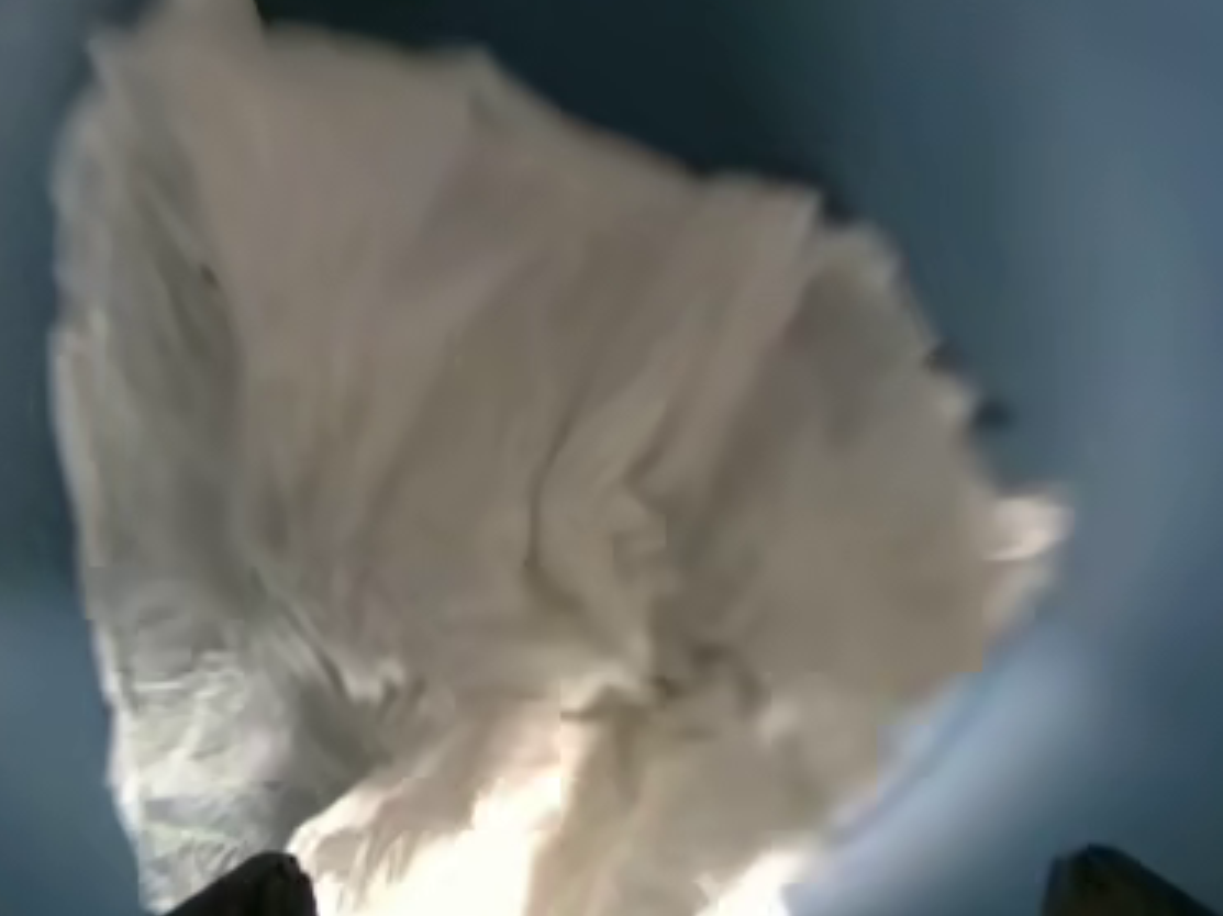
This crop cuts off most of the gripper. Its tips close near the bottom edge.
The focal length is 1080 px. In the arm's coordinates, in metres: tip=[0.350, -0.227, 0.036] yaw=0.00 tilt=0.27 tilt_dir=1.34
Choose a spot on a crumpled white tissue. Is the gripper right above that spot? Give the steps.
Crumpled white tissue: at (535, 561)
Where the gripper would land: (654, 830)
Gap right in the picture ~ -0.012 m
Gap up in the picture ~ 0.028 m
Picture right, in the arm's axes = (cos(yaw), sin(yaw)) = (cos(0.00), sin(0.00)) = (1.000, 0.000)
Picture up, in the arm's axes = (-sin(yaw), cos(yaw)) = (0.000, 1.000)
Move = gap right * picture right + gap up * picture up = -0.012 * (1.000, 0.000) + 0.028 * (0.000, 1.000) = (-0.012, 0.028) m
Goal = tip + move = (0.350, -0.227) + (-0.012, 0.028) = (0.338, -0.199) m
Distance to move = sqrt((-0.012)**2 + 0.028**2) = 0.030 m
Lined up (within 0.02 m)? 0.030 >= 0.02, so no
